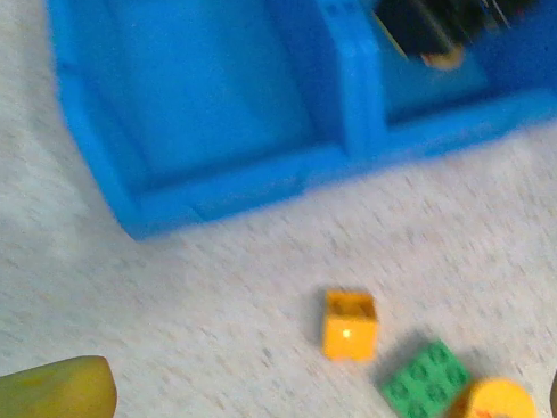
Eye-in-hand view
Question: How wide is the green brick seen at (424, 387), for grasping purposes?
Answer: I'd put it at 33mm.

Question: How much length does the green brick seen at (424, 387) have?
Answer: around 49mm

